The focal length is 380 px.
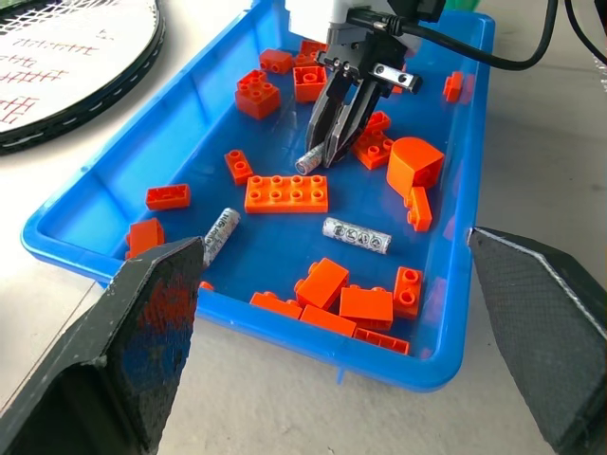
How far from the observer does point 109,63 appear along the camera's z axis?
1.313 feet

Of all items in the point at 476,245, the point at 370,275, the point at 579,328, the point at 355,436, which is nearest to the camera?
the point at 579,328

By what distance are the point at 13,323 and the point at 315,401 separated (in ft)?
0.640

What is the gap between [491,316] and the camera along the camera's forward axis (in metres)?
0.088

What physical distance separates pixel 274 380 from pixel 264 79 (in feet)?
0.891

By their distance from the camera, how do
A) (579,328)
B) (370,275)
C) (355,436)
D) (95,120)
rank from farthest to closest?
(95,120), (370,275), (355,436), (579,328)

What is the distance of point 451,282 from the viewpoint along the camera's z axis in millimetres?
174

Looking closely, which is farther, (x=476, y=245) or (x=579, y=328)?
(x=476, y=245)

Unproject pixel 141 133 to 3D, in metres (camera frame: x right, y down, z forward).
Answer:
(-0.111, -0.068, 0.252)

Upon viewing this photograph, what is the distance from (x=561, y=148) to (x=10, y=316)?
0.429 metres

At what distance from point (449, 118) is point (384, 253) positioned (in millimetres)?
159

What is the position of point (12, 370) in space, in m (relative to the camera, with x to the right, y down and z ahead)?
(-0.169, 0.080, 0.212)

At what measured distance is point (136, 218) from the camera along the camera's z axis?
0.268m

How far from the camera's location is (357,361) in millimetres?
153

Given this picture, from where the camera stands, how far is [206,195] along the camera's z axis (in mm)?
283

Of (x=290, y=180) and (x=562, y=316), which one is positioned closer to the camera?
(x=562, y=316)

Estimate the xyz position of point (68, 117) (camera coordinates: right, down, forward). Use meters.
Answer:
(-0.218, -0.107, 0.340)

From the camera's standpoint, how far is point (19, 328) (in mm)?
229

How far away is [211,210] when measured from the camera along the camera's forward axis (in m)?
0.274

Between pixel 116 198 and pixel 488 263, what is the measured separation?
23.4cm

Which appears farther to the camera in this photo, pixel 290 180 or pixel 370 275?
pixel 290 180

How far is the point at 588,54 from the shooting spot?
0.386 metres

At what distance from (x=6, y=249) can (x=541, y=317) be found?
329 millimetres
